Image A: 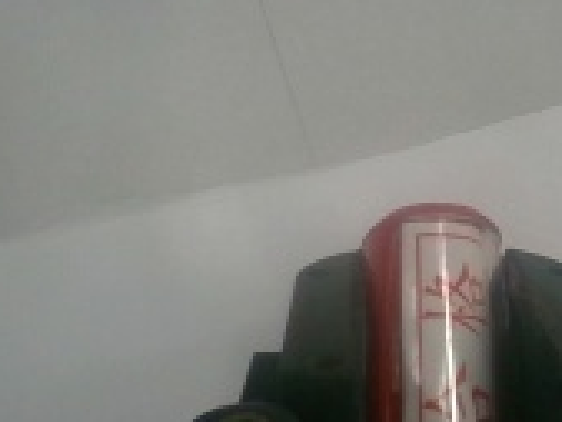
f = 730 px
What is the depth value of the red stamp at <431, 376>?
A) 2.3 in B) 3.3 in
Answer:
B
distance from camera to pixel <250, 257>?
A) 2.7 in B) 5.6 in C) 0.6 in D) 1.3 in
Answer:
B
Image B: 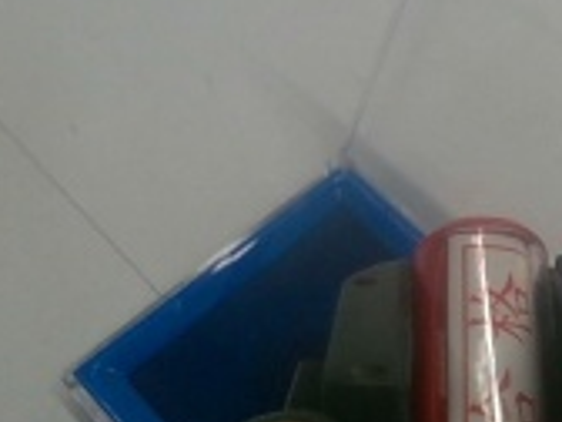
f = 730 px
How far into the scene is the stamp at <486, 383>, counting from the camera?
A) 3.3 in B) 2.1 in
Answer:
A
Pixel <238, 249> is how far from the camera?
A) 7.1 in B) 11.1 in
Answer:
A
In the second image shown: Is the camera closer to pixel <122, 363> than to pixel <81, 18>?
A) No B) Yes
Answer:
B
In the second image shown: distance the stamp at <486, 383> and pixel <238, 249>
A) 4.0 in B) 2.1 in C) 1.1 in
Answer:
A
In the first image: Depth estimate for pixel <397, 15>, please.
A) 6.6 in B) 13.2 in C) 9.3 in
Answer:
A
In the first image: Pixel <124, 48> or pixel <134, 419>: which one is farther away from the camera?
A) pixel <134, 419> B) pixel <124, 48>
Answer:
B
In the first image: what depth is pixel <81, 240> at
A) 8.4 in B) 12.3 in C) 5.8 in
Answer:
C
